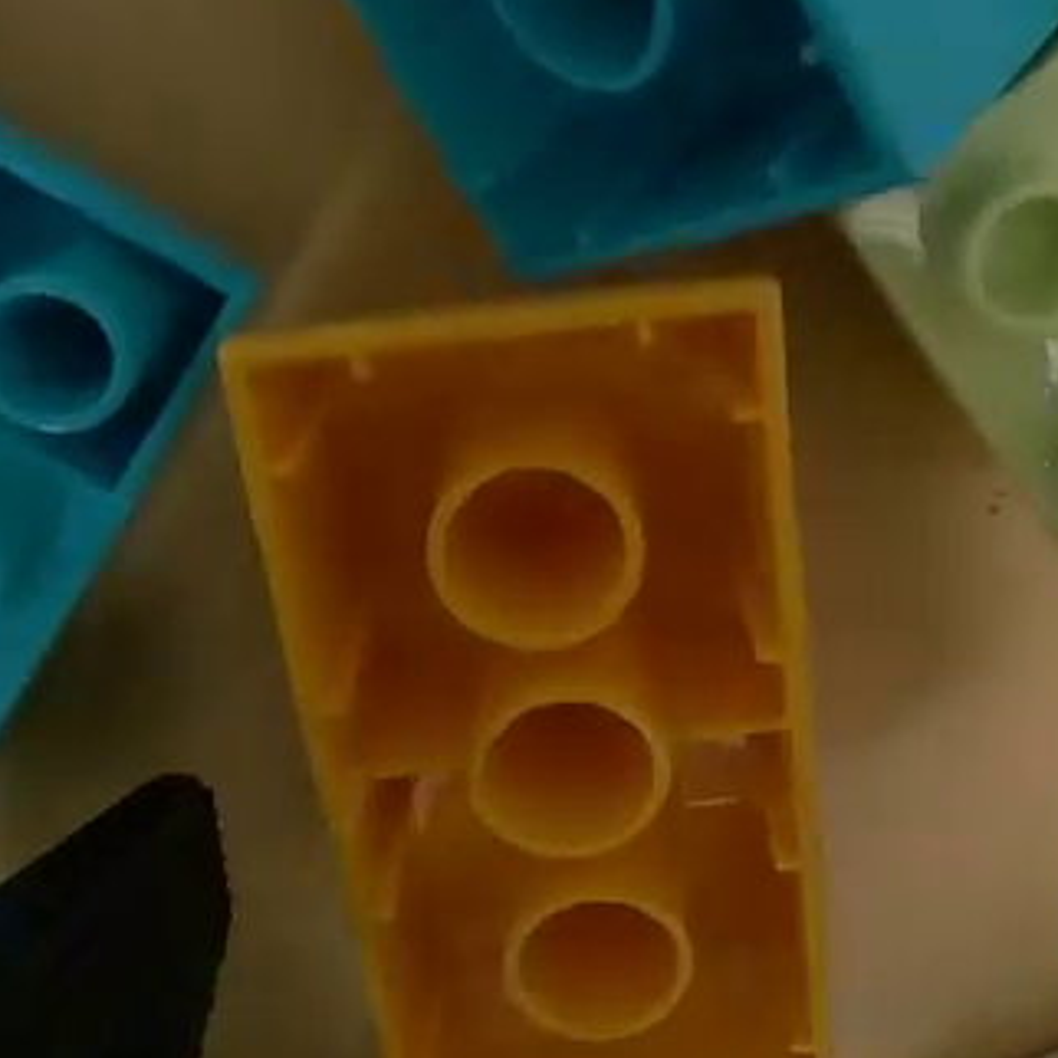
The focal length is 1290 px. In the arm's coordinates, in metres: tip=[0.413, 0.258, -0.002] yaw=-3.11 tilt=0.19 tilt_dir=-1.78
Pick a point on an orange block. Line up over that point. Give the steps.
Orange block: pixel (724, 1016)
Going straight down, the gripper lands at: (659, 839)
Offset right in the picture ≈ 0.005 m
Offset up in the picture ≈ -0.012 m
Picture right, in the arm's axes = (cos(yaw), sin(yaw)) = (cos(-3.11), sin(-3.11)) = (-1.000, -0.032)
Picture up, in the arm's axes = (-sin(yaw), cos(yaw)) = (0.032, -1.000)
Move = offset right × picture right + offset up × picture up = 0.005 × (-1.000, -0.032) + (-0.012) × (0.032, -1.000) = (-0.005, 0.012) m
Goal = tip + move = (0.413, 0.258) + (-0.005, 0.012) = (0.408, 0.270) m
Length of the move = √((-0.005)² + 0.012²) = 0.013 m
Lined up to begin with (within 0.02 m)? 0.013 < 0.02, so yes
